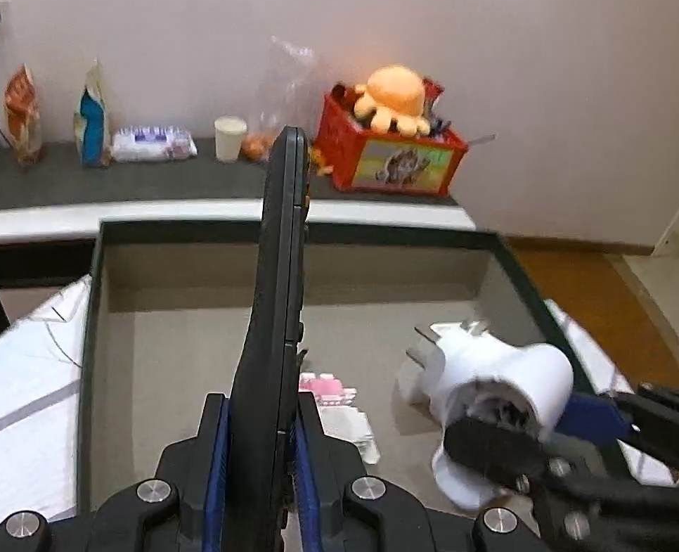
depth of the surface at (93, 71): 708 mm
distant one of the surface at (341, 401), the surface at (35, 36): the surface at (35, 36)
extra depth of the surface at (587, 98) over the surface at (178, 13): 581 mm
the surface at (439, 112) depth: 1220 mm
